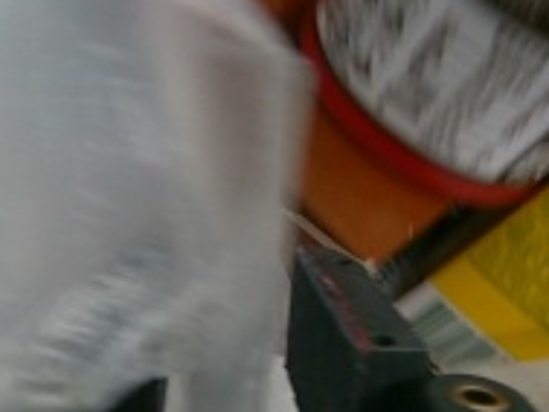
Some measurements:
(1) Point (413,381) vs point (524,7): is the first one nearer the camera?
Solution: yes
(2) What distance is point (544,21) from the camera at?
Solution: The depth is 105 millimeters.
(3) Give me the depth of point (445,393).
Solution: Roughly 72 millimeters from the viewpoint.
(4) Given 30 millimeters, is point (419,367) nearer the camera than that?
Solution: no
